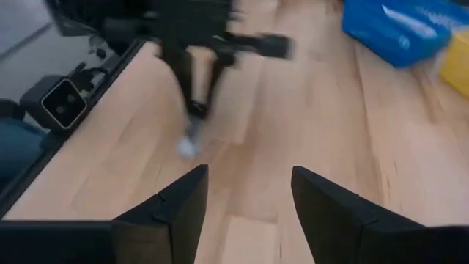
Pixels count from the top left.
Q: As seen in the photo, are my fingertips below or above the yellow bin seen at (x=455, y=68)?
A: below
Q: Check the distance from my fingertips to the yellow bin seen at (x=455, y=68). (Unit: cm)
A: 35
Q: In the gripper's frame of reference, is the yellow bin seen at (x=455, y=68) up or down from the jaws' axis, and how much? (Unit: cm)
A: up 3
